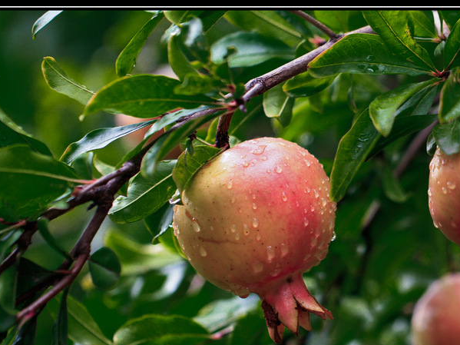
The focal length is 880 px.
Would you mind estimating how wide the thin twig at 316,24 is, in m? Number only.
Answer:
0.003
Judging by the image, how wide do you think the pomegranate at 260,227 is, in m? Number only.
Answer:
0.074
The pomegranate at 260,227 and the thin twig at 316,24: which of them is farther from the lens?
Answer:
thin twig
